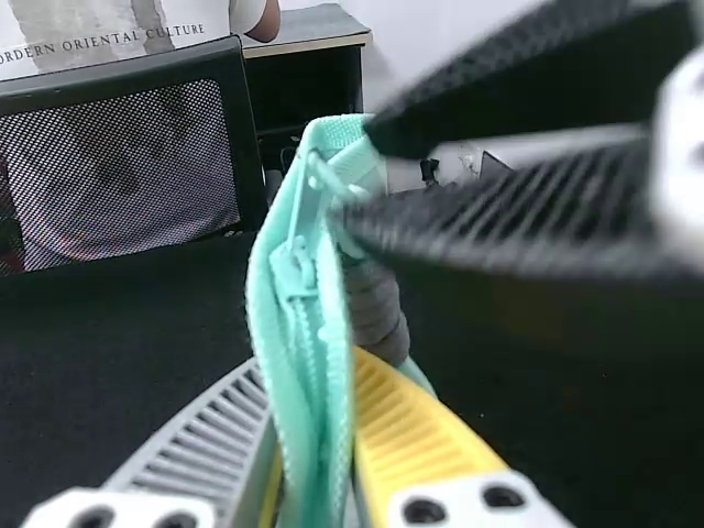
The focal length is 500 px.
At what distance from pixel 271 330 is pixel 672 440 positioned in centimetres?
28.6

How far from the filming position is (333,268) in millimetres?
99

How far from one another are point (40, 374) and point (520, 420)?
1.024 ft

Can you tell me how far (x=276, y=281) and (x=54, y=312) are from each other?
0.356 metres

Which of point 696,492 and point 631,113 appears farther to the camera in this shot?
point 696,492

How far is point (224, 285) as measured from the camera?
39.9cm

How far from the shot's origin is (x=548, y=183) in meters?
0.064

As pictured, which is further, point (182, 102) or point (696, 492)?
point (182, 102)

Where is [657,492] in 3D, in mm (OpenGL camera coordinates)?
(165, -122, -259)

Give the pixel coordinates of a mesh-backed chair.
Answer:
(122, 166)

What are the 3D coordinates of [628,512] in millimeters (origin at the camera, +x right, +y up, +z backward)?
(146, -128, -252)

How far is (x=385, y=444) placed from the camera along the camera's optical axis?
8.8cm

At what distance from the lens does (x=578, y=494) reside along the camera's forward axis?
26.0 centimetres

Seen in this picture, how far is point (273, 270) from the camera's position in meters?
0.100

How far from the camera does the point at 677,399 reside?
0.298m

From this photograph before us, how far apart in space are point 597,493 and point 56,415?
31.7cm

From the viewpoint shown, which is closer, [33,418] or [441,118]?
[441,118]

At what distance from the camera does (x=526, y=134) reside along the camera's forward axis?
100mm
